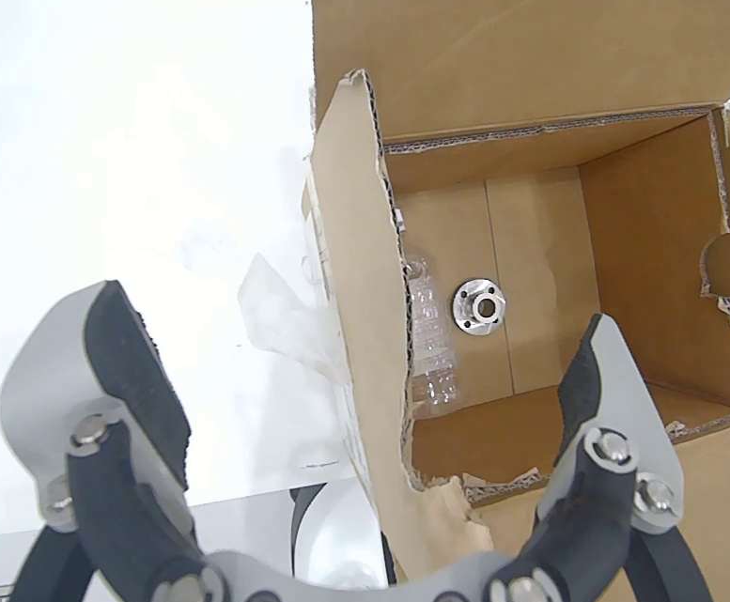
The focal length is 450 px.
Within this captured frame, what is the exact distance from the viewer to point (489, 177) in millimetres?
436

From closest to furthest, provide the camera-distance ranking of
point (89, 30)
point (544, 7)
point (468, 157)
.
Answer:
point (544, 7) < point (468, 157) < point (89, 30)

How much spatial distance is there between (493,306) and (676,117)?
0.707ft

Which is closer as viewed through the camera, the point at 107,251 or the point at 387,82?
the point at 387,82

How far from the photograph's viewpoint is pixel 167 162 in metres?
0.394

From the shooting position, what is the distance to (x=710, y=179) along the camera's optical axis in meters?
0.333

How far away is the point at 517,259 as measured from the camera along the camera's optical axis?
45.9cm

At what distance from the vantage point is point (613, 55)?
0.834 ft

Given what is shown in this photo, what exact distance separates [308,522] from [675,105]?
0.765m

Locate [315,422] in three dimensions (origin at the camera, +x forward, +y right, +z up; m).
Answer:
(0.428, -0.047, -0.115)

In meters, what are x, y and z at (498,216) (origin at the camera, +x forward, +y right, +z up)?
(0.453, 0.135, 0.085)

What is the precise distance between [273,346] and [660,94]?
0.359 m

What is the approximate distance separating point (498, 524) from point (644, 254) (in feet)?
0.927

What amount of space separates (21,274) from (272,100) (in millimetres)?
268

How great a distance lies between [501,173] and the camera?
418mm

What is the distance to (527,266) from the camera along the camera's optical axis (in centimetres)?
46.1

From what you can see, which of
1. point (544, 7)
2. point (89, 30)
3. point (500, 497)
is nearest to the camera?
point (544, 7)

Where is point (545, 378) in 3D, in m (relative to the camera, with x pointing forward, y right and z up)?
(0.467, 0.187, -0.081)

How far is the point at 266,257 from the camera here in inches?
16.33

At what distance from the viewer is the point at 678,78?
0.284 metres

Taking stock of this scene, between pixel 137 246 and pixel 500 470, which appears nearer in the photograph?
pixel 500 470

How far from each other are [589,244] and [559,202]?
5.6 centimetres
